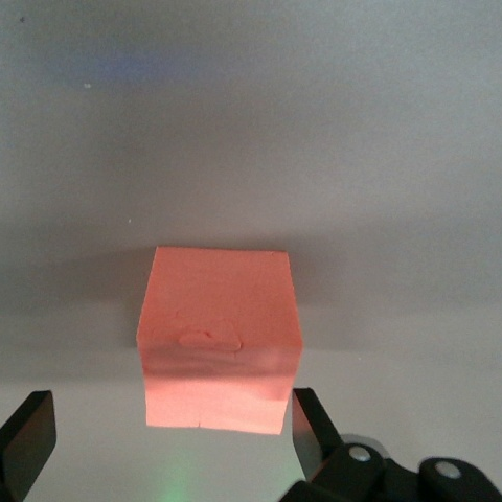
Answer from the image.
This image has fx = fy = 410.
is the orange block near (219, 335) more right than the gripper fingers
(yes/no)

Yes.

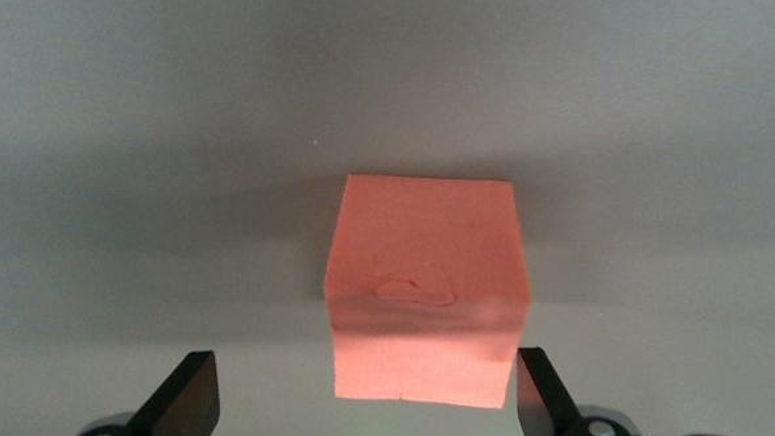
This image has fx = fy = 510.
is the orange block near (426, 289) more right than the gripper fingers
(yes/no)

Yes.

